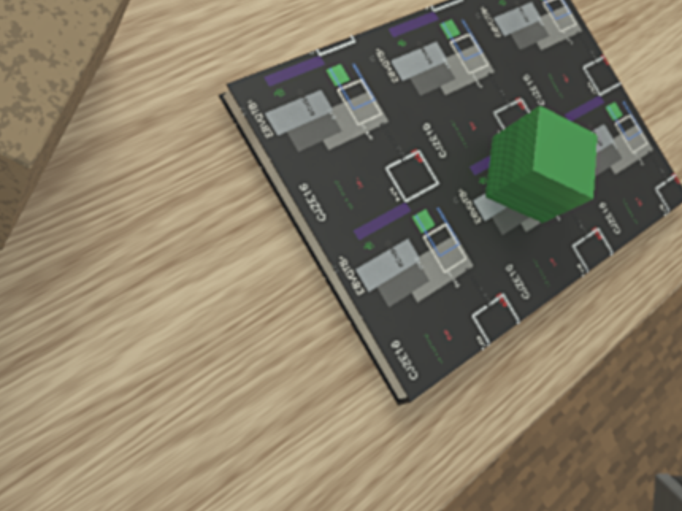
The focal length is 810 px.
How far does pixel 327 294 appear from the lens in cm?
36.7

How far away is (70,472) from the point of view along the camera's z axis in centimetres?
29.3

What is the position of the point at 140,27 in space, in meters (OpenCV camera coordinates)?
(-0.090, -0.102, 0.362)

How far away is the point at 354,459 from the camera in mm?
349

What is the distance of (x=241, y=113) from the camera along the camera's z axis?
366 mm

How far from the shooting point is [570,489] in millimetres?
1207

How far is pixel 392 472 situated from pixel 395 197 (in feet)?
0.415

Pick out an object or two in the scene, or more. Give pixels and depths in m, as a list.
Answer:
- cube (541, 165): 0.386 m
- book (419, 164): 0.400 m

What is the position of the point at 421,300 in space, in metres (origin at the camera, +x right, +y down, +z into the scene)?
(0.037, 0.021, 0.376)

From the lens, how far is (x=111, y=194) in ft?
1.091

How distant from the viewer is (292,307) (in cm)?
35.7

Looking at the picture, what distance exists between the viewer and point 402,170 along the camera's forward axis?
1.290 feet
